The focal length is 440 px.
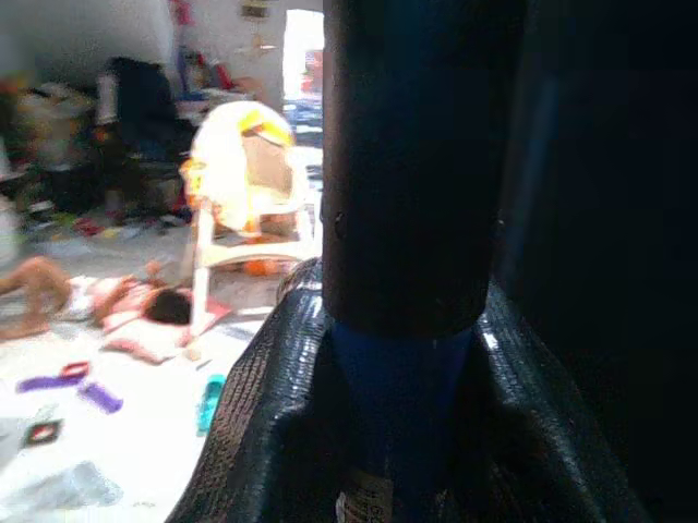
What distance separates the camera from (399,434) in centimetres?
6.4

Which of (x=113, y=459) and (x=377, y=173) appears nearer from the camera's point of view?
(x=377, y=173)

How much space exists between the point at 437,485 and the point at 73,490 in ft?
4.085

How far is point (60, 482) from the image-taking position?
1.023m

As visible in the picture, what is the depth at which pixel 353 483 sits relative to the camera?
6.9 cm

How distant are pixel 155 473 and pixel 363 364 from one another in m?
1.232

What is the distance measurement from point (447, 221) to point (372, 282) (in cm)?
1.2

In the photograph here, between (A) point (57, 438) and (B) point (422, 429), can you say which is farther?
(A) point (57, 438)

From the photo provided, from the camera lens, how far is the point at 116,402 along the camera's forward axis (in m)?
1.268

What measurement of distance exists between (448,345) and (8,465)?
138.2 cm

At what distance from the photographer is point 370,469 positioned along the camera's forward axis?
0.068 meters

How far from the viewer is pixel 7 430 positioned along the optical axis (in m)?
1.145

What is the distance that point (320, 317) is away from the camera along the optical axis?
6.7cm

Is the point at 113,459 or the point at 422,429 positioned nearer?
the point at 422,429

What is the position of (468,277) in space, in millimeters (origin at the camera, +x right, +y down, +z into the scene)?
(15, 3, 58)

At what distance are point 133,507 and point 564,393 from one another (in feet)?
3.908

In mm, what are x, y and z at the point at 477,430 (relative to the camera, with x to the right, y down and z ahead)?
(18, 25, 62)

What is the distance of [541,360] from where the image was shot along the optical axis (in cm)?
6.2

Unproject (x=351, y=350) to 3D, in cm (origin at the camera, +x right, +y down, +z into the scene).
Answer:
(0.0, 1.3, 6.2)

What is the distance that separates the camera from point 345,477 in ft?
0.222
